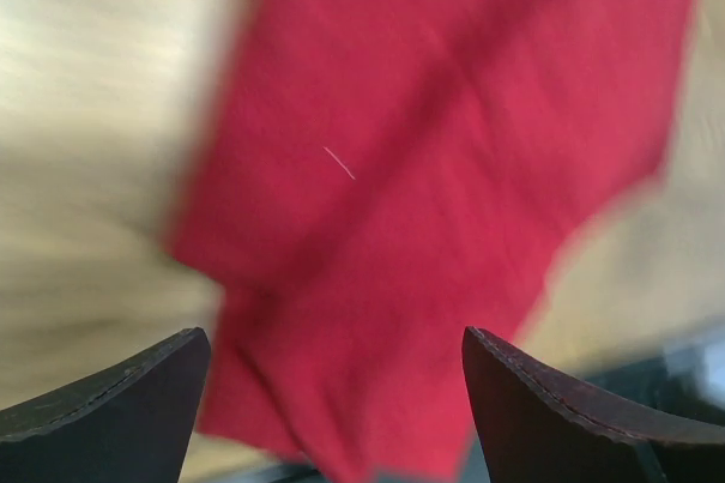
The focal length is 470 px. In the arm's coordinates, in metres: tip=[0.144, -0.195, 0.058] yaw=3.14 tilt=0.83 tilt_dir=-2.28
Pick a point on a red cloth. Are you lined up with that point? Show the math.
Red cloth: pixel (412, 145)
Where the gripper would land if lowered vertically: (269, 299)
Gap right in the picture ≈ 0.070 m
Gap up in the picture ≈ 0.058 m
Picture right, in the arm's axes = (cos(yaw), sin(yaw)) = (cos(3.14), sin(3.14)) = (-1.000, 0.002)
Picture up, in the arm's axes = (-sin(yaw), cos(yaw)) = (-0.002, -1.000)
Move = gap right * picture right + gap up * picture up = 0.070 * (-1.000, 0.002) + 0.058 * (-0.002, -1.000) = (-0.070, -0.058) m
Target = tip + move = (0.144, -0.195) + (-0.070, -0.058) = (0.074, -0.253) m
Length of the move = sqrt((-0.070)^2 + (-0.058)^2) = 0.091 m
Lined up (within 0.02 m)? 0.091 >= 0.02, so no
